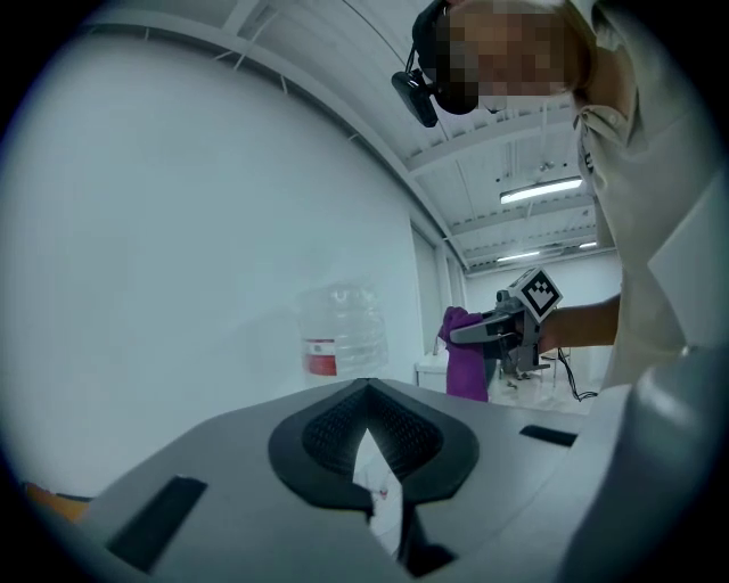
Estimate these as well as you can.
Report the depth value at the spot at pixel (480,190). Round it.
91 inches.

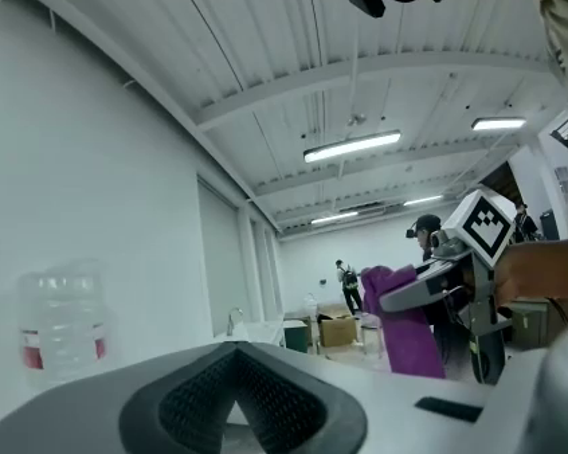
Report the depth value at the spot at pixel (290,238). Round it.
218 inches.

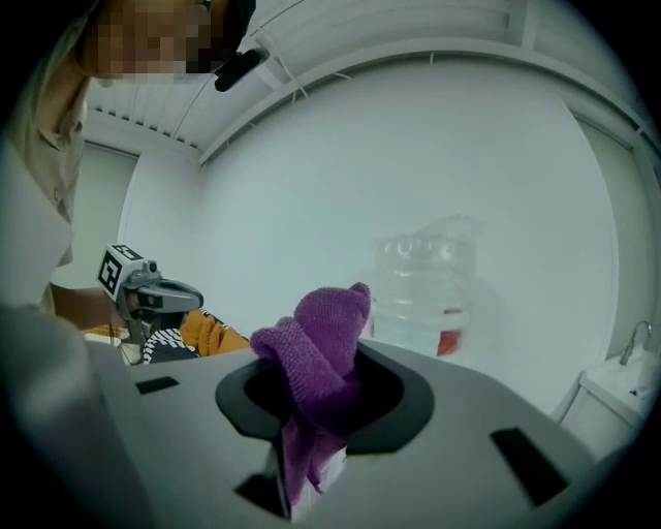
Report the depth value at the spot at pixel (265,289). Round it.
40 inches.

